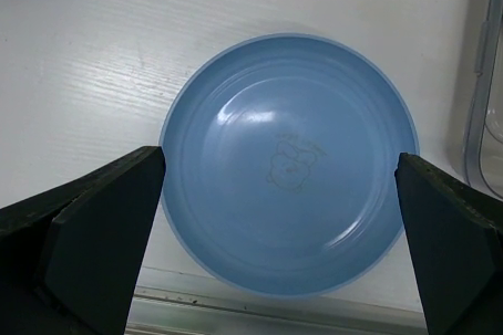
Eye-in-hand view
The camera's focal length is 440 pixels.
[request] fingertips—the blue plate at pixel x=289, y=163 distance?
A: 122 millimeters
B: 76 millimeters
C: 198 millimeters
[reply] C
